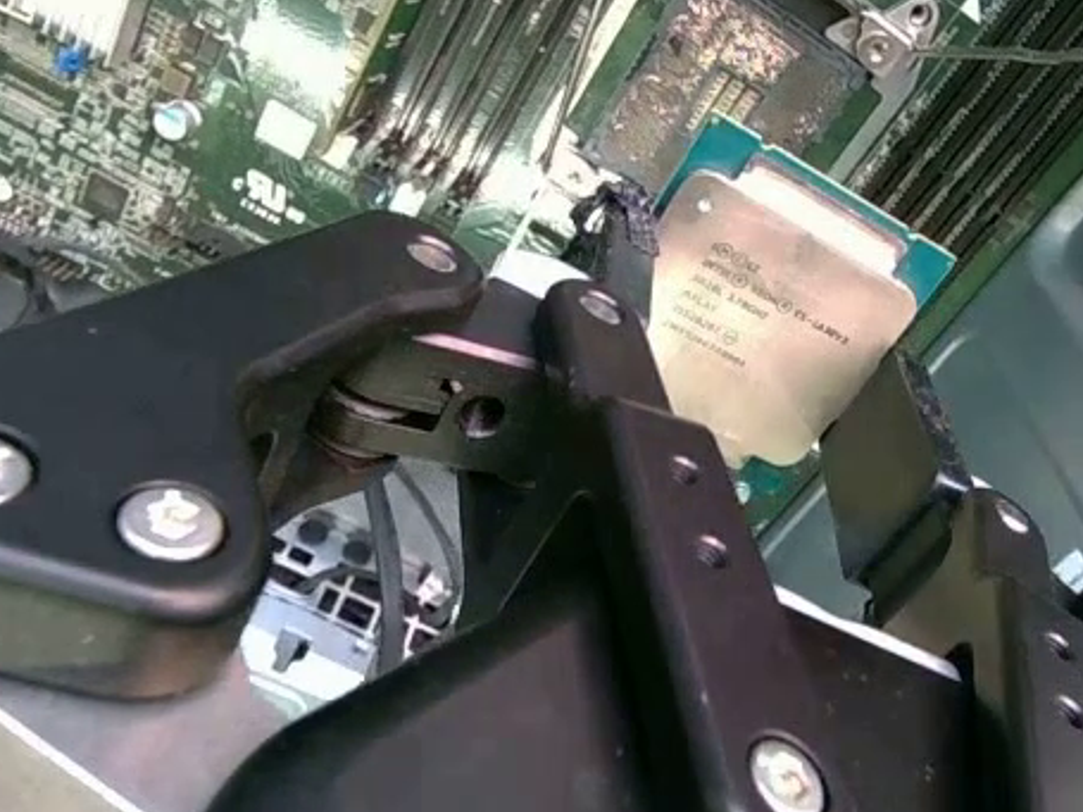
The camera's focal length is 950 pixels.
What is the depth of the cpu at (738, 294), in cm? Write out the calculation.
Real size ≈ 4.1 cm
Opposite edges: (658, 245), (868, 375)
Size in pixels = √((868 − 658)² + (375 − 245)²) = 247 px
Depth = focal length × real size / size in pixels = 950 × 4.1 / 247 = 15.8 cm
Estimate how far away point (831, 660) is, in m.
0.088
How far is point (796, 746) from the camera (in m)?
0.067
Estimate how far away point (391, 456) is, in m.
0.106
